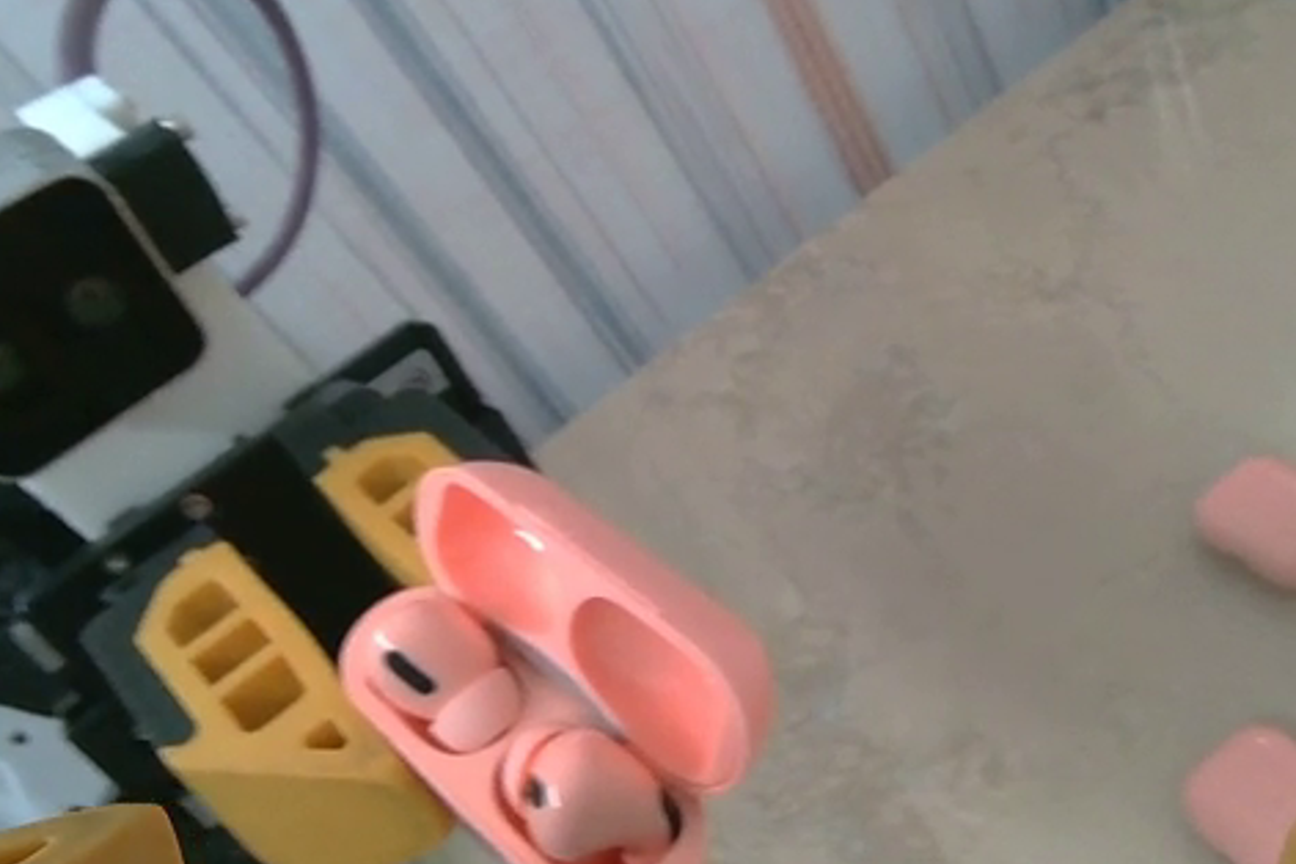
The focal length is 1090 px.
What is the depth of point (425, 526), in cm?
15.0
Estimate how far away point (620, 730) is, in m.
0.134
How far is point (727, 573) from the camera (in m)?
0.569
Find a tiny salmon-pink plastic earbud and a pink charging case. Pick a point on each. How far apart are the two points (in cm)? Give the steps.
Tiny salmon-pink plastic earbud: at (422, 653), depth ≈ 13.7 cm
Pink charging case: at (617, 648), depth ≈ 13.5 cm
Gap across the image ≈ 2.5 cm
Depth gap = 13.7 − 13.5 = 0.2 cm
Distance = √(gap across the image² + depth gap²) = √(2.5² + 0.2²) = 2.5 cm
